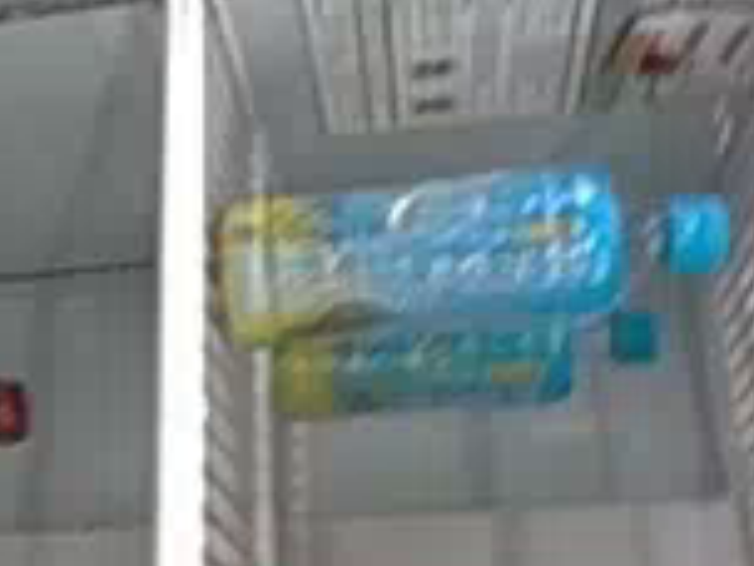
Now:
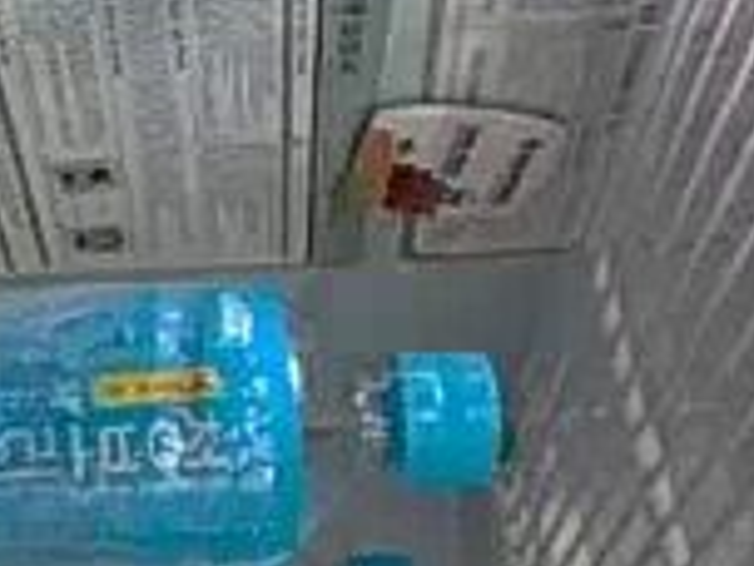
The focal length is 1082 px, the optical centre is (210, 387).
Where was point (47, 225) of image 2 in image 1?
[401, 99]
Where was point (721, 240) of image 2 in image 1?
out of view
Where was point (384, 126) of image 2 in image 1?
[643, 26]
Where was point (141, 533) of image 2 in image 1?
[530, 309]
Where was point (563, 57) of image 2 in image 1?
out of view
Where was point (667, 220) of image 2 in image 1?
out of view
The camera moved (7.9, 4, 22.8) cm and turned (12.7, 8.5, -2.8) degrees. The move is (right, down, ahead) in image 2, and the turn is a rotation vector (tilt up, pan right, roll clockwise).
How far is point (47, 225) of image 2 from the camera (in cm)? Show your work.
Match in image 1: (401, 99)
Lens distortion: small
Without the rotation = (401, 99) rotated by (-12.7, -8.5, 2.8) degrees = (242, 353)
Disparity in x = 242 - 47 = 195 px
Pixels from centre = 242 - 210 = 32 px
Depth = (focal length * move right - pixels from centre * move ahead) / disparity = (1082 * 7.9 - 32 * 22.8) / 195 = (8547.8 - 729.6) / 195 = 7818.2 / 195 = 40.1 cm
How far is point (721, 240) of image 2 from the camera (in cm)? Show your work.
Match in image 1: out of view, so can't triangulate
Estimated depth: about 28.3 cm
